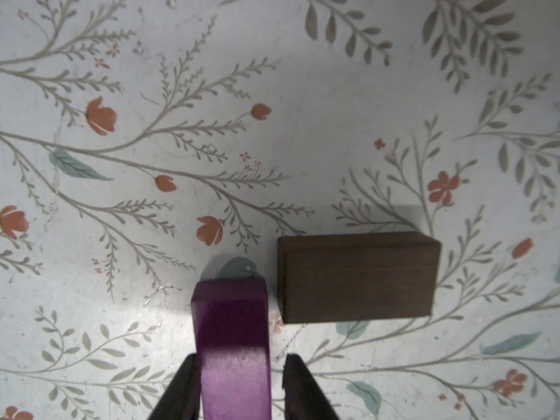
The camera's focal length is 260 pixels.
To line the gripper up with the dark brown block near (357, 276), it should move 4 centimetres to the right and 3 centimetres up.
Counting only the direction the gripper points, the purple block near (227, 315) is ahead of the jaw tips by 1 centimetre.
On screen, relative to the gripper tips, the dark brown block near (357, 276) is higher.
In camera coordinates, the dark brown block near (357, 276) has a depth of 10 centimetres.
